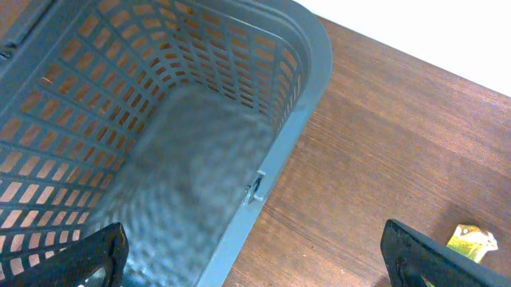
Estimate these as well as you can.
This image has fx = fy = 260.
1. How far left or right of the fingertips is the grey basket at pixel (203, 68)? Round it. Tell me briefly.
Around 9 cm to the left.
2. Distance from the jaw tips to the grey basket along the approach axis? Round it. Tell me briefly.
Close to 37 cm.
